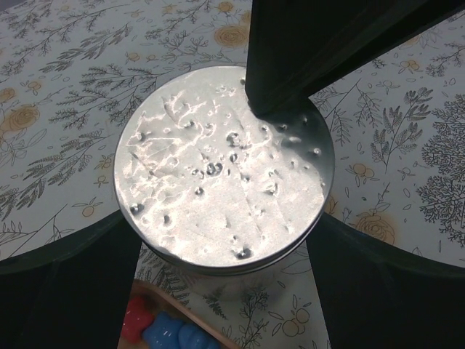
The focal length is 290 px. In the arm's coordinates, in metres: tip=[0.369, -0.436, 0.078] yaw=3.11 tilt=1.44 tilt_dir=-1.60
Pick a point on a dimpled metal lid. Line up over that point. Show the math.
Dimpled metal lid: at (220, 185)
Where the gripper would land: (224, 211)
Offset right in the image ~ -0.001 m
Offset up in the image ~ -0.013 m (as if seen from straight overhead; perspective puts the point's pixel above the landing spot)
Image right, in the arm's axes = (cos(yaw), sin(yaw)) = (cos(3.11), sin(3.11)) = (-1.000, 0.032)
Image up, in the arm's axes = (-sin(yaw), cos(yaw)) = (-0.032, -1.000)
Move = offset right * image right + offset up * image up = -0.001 * (-1.000, 0.032) + (-0.013) * (-0.032, -1.000) = (0.001, 0.013) m
Target = tip + move = (0.369, -0.436) + (0.001, 0.013) = (0.370, -0.423) m
Distance to move = sqrt(0.001**2 + 0.013**2) = 0.013 m
Lined up to begin with (within 0.02 m)? 0.013 < 0.02, so yes
